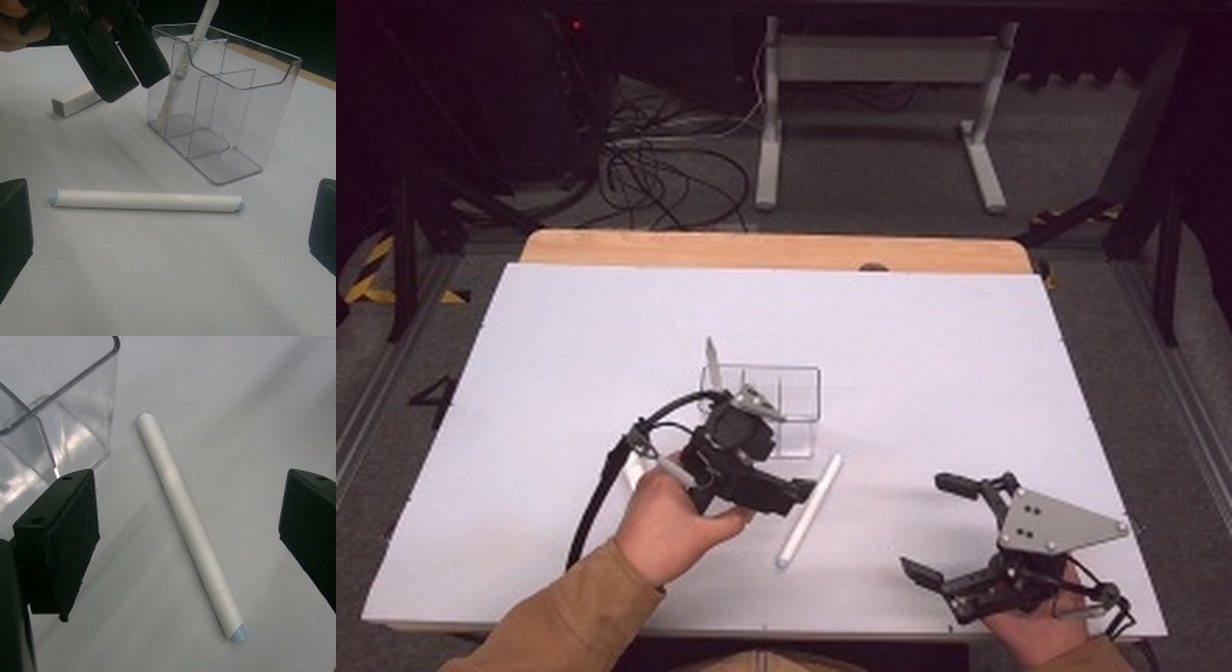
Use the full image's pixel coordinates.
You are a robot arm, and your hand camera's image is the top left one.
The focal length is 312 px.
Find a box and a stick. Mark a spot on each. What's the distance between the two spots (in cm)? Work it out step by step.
Box: at (220, 100), depth ≈ 22.5 cm
Stick: at (146, 199), depth ≈ 23.3 cm
Offset in the image plane ≈ 9.0 cm
Depth offset = 23.3 - 22.5 = 0.8 cm
Distance = √(offset in the image plane² + depth offset²) = √(9.0² + 0.8²) = 9.0 cm
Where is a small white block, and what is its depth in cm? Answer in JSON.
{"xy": [76, 100], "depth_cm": 35.4}
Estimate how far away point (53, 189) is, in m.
0.251
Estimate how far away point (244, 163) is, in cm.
26.6
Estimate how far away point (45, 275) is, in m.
0.186
